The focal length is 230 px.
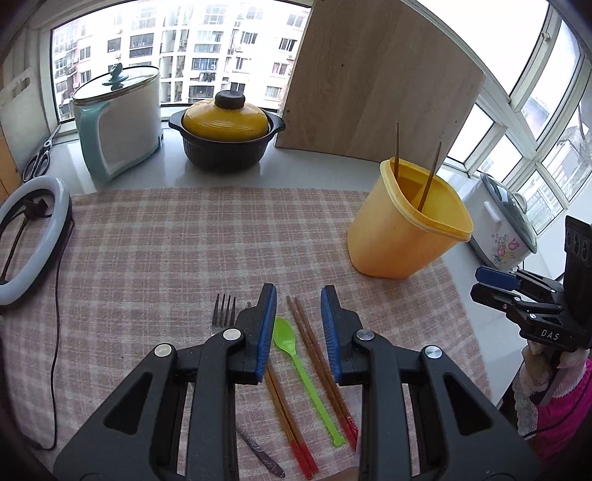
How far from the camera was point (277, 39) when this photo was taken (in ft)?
1.195

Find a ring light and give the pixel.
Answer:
[30, 237]

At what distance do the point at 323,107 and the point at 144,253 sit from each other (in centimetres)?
41.0

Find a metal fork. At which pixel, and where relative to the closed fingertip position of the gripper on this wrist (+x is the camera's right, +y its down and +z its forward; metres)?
(223,309), offset (-0.080, 0.047, 0.098)

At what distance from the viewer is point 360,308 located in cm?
28.8

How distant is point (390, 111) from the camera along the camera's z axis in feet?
1.466

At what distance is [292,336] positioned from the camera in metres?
0.235

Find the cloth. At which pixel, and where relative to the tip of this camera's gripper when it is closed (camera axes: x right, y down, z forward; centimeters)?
(185, 251), offset (-14.1, -1.2, 13.2)

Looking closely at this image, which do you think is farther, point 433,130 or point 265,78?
point 433,130

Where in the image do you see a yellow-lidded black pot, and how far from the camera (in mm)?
[226,131], 300 mm

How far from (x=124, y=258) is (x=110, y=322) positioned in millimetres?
85

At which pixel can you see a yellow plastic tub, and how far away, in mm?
[403,229], 230 mm

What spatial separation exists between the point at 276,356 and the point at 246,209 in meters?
0.208

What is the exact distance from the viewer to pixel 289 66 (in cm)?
42.7

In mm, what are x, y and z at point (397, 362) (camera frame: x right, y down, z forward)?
(33, 43, 61)

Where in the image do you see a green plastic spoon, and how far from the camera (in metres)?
(296, 355), 0.223 metres

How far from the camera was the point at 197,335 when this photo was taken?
0.210 metres

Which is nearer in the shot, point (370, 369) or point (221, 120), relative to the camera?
point (370, 369)

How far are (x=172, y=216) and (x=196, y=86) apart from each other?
34.6 centimetres

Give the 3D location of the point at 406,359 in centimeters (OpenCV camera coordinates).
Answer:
(4.0, 4.6, 6.7)

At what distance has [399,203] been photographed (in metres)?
0.218

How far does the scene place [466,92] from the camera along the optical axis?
0.421 meters

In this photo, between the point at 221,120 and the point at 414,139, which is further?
the point at 414,139
